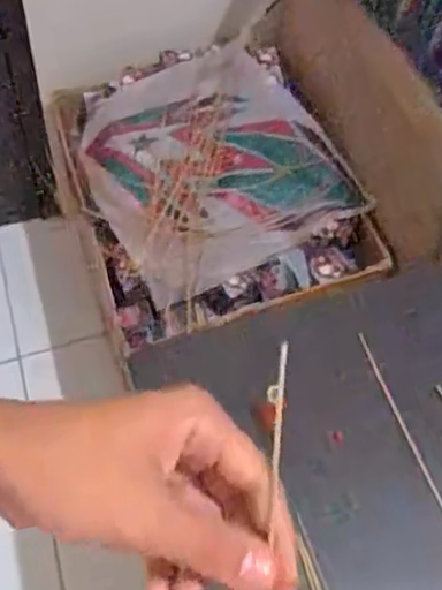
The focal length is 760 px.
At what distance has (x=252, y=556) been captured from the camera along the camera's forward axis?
1.128 ft

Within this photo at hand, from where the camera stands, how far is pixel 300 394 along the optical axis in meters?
0.840

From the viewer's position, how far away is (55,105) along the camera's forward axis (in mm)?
1379

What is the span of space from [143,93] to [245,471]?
1088 millimetres

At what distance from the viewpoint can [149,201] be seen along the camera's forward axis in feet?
3.976

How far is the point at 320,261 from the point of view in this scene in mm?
1204

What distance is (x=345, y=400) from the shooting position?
82.7 centimetres

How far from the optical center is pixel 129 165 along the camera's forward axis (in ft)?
4.102

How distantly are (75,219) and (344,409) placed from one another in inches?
23.08

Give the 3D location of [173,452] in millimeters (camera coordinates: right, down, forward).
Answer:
(-22, 68, 356)

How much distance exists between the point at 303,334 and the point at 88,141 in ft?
2.196

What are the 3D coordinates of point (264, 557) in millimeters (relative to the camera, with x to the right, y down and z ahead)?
(18, 108, 344)

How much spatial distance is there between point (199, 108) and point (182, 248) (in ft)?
0.829

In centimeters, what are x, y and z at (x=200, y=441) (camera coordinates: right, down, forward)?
(-0.9, 6.3, 35.7)

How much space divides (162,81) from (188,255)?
0.363 metres

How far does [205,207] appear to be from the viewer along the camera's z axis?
119.7cm

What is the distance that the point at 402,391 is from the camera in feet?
2.665
